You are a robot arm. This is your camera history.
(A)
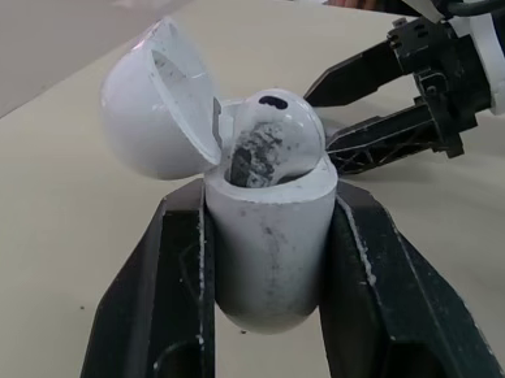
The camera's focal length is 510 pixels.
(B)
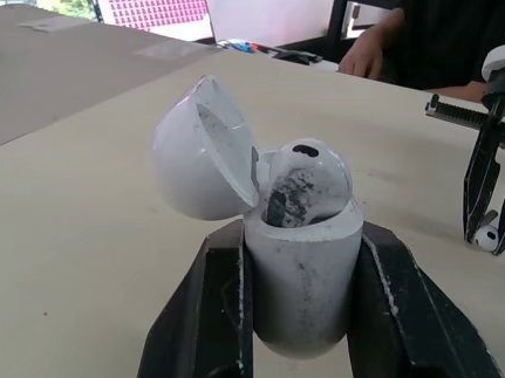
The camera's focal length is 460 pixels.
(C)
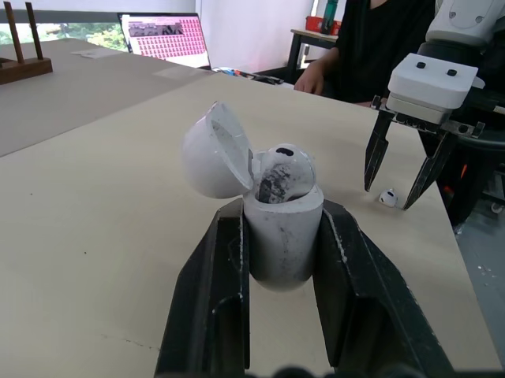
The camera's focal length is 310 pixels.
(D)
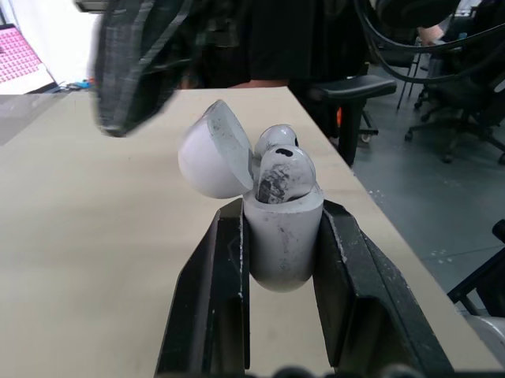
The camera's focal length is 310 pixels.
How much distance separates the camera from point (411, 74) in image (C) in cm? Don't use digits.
twenty centimetres
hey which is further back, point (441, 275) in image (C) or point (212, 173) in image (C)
point (441, 275) in image (C)
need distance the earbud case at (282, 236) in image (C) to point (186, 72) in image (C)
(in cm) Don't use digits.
fifty-eight centimetres
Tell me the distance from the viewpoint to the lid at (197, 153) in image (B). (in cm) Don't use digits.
seven centimetres
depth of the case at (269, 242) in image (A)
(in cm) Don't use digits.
seven centimetres
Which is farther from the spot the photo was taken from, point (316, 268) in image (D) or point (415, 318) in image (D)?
point (316, 268) in image (D)
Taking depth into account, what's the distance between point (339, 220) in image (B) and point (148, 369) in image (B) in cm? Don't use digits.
four centimetres
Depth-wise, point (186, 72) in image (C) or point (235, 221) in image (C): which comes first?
point (235, 221) in image (C)
